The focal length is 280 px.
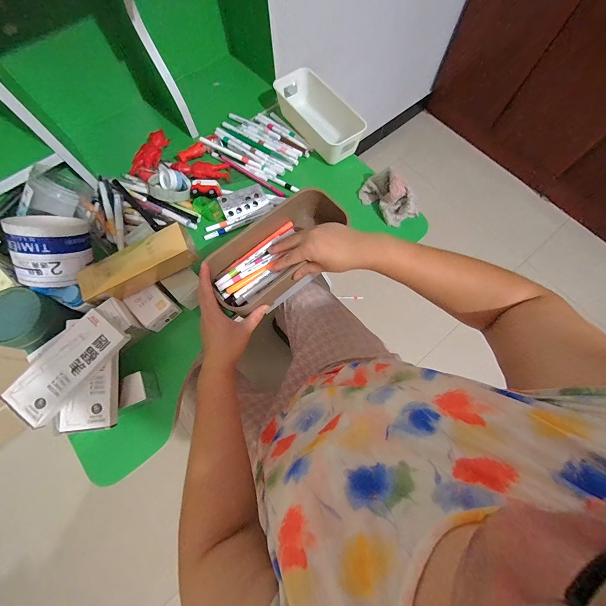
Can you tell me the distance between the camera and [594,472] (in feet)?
0.583

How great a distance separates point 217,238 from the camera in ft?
1.697

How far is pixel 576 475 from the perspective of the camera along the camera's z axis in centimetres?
18.1

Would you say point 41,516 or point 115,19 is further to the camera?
point 41,516

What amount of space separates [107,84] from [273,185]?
404 mm

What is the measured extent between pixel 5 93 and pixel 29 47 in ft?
0.693

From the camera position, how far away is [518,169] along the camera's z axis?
1.273 m

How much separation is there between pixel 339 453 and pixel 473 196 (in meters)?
1.568

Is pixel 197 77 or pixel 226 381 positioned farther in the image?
pixel 197 77

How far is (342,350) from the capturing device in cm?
58.2

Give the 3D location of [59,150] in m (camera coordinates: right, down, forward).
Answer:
(-0.401, -0.251, 0.456)

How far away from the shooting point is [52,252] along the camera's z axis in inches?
15.41

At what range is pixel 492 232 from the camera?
4.719ft

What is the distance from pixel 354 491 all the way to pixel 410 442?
6.9 cm

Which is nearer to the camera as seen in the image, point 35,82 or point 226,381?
point 226,381

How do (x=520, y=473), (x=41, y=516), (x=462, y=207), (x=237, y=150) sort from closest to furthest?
(x=520, y=473) < (x=237, y=150) < (x=41, y=516) < (x=462, y=207)

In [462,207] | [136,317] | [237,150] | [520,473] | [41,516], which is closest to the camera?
[520,473]

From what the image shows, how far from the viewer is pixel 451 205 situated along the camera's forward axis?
1.509 metres

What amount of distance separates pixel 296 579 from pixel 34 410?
1.195 feet

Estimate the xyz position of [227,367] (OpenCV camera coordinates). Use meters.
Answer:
(-0.114, 0.097, 0.414)

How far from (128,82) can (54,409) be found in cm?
64.6

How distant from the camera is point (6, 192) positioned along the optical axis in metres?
0.452

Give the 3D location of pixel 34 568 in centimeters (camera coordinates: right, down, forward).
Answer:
(-89.1, 88.3, 91.9)
